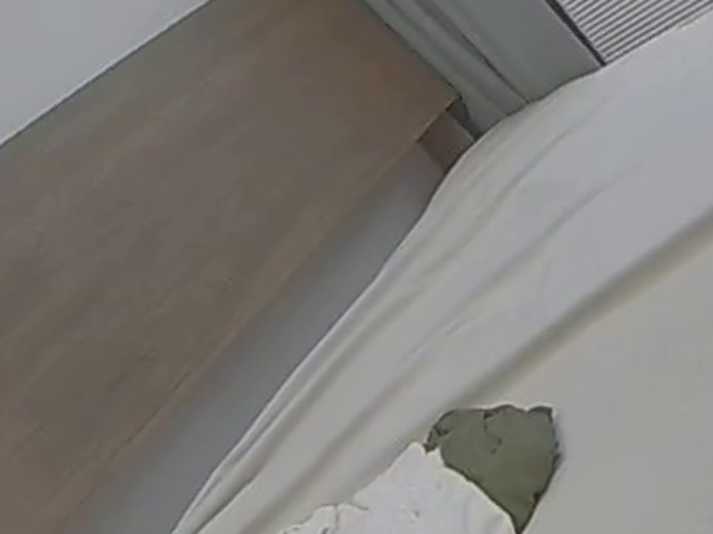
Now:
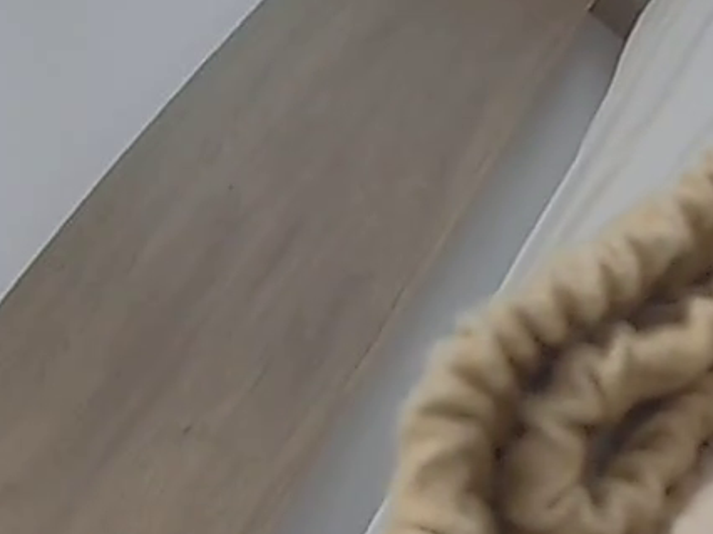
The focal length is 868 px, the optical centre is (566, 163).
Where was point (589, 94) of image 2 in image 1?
[398, 222]
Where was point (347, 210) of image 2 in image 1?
[145, 289]
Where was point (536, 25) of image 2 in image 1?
[363, 145]
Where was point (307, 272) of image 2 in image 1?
[95, 341]
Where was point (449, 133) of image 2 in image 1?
[258, 233]
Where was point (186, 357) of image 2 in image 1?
out of view
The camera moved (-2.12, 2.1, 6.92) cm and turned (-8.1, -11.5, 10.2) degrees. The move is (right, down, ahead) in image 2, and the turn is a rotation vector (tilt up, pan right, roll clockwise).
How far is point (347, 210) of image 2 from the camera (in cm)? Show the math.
Same point in image 1: (145, 289)
Lens distortion: too large to triangulate
Depth by eye ≈ 107.5 cm
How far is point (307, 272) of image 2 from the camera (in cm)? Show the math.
Same point in image 1: (95, 341)
Lens distortion: too large to triangulate
Depth by eye ≈ 102.1 cm
